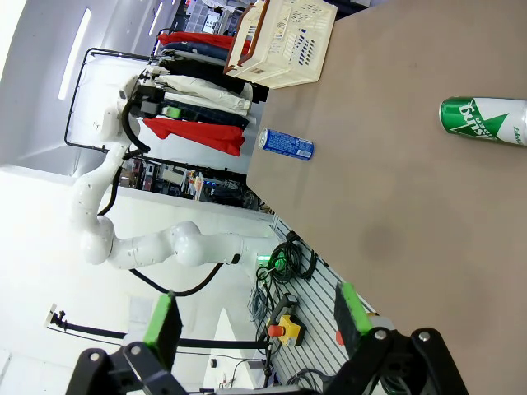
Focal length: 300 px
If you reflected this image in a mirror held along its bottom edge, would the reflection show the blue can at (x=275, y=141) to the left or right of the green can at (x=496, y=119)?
Left.
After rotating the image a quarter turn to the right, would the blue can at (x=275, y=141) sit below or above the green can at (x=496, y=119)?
Above.
